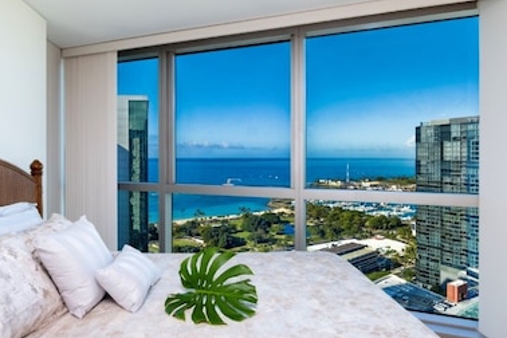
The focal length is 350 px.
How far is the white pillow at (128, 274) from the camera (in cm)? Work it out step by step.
Opposite edges: (98, 270), (138, 310)
Actual size ≈ 26.2 cm
Apparent size = √((138 - 98)² + (310 - 270)²) = 57 px
Depth = focal length · actual size / apparent size = 350 · 26.2 / 57 = 160.9 cm
